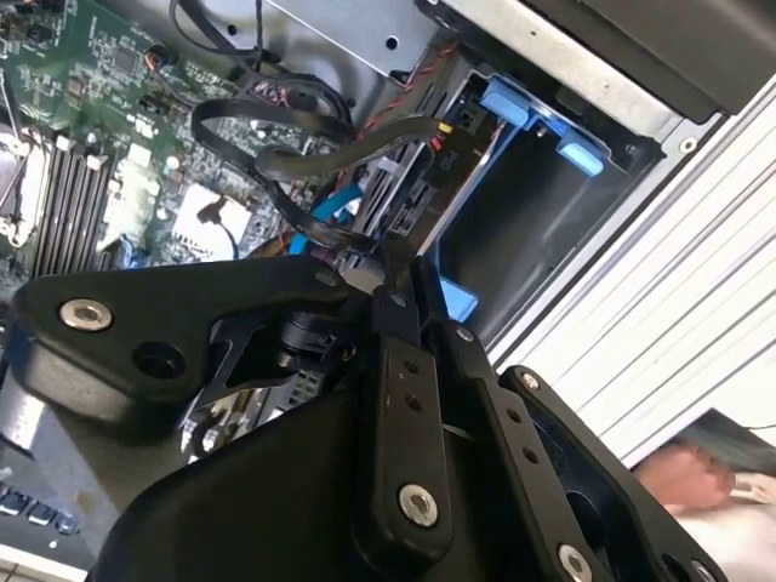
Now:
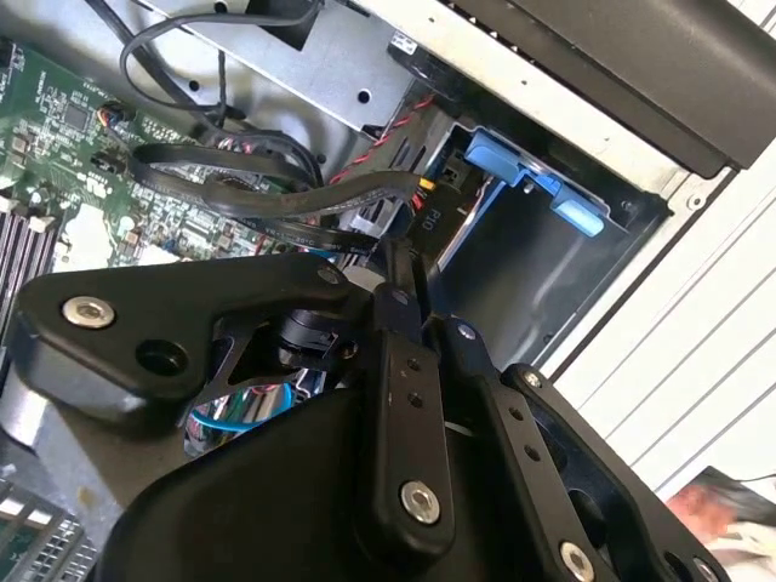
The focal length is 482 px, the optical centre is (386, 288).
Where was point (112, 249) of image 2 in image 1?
[159, 186]
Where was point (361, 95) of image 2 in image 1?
[390, 41]
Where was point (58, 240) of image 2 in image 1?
[111, 178]
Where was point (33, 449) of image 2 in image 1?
on the gripper
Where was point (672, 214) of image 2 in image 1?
[665, 156]
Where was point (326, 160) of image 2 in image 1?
[356, 104]
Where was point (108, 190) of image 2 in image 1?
[155, 131]
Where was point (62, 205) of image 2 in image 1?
[114, 145]
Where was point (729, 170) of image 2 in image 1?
[719, 116]
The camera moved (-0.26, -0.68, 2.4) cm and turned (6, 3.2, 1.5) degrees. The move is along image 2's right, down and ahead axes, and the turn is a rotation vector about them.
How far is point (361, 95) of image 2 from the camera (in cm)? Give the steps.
Match in image 1: (390, 41)
Lens distortion: small
Corrected for the turn = (390, 41) rotated by (-6, -3.2, -1.5) degrees = (358, 102)
Disparity in y = 102 - 95 = 7 px, too small to triangulate
Depth by eye: about 19.3 cm
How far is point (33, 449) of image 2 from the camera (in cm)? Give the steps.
Match in image 1: it moves with the camera, so can't triangulate
Depth by eye: about 7.0 cm
